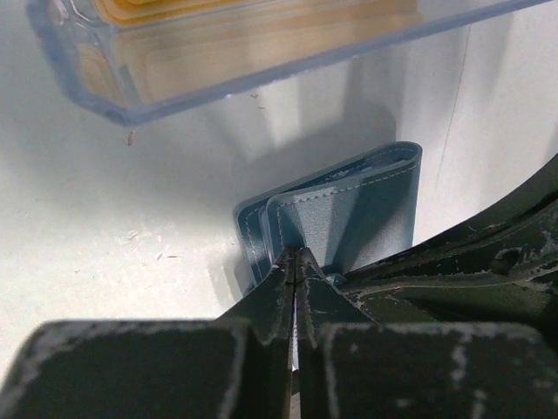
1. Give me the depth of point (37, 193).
Close to 10.7 cm.
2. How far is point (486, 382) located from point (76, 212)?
I get 11.6 cm.
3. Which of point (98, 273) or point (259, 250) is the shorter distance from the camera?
It's point (98, 273).
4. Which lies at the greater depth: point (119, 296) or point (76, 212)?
It would be point (119, 296).
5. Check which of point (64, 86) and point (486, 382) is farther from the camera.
Point (64, 86) is further.
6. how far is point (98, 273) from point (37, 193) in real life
Around 3.4 cm, point to point.
